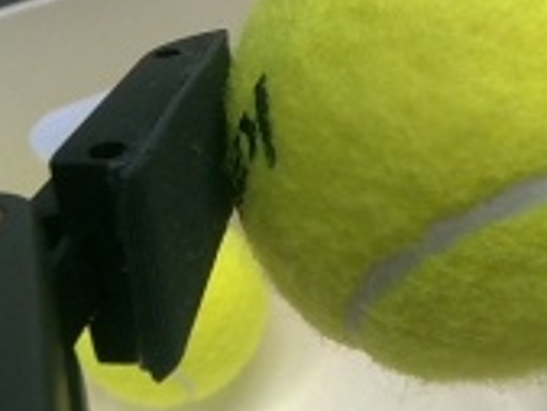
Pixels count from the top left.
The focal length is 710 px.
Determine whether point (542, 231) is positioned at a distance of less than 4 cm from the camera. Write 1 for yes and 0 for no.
0

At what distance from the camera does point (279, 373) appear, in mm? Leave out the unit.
278

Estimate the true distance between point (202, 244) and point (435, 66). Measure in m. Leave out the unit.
0.041

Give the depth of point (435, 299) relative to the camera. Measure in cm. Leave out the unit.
8.1

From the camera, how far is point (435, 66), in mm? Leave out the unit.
74

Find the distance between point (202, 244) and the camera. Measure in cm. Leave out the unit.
9.8

